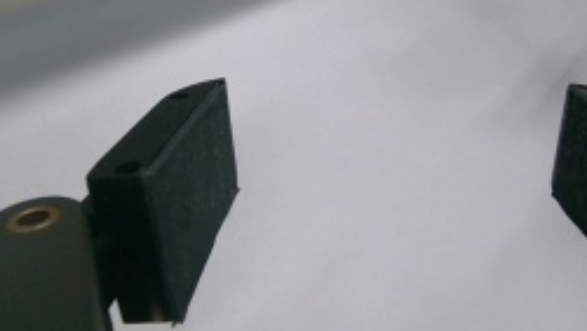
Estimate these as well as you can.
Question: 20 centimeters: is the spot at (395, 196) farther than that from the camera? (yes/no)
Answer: Yes

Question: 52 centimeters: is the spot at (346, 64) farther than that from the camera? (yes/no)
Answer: No

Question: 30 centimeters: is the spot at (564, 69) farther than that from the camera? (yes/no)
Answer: Yes

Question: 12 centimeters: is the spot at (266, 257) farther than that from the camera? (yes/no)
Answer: Yes

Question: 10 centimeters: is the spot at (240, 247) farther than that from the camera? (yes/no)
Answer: Yes

